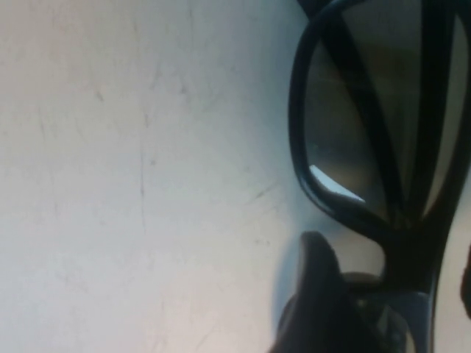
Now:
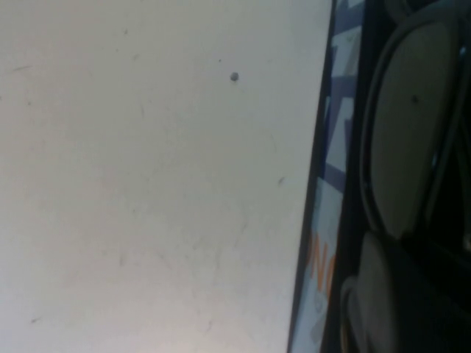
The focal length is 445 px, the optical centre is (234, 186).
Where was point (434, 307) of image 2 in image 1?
on the gripper
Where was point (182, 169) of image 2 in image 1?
out of view
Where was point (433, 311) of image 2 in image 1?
on the gripper
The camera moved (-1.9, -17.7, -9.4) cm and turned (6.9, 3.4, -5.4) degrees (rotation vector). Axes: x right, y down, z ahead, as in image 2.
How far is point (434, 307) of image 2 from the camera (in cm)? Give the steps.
Same point in image 1: it moves with the camera, so can't triangulate
Depth ≈ 7.2 cm
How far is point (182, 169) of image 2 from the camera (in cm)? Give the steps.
Same point in image 1: out of view, so can't triangulate
Depth ≈ 18.2 cm
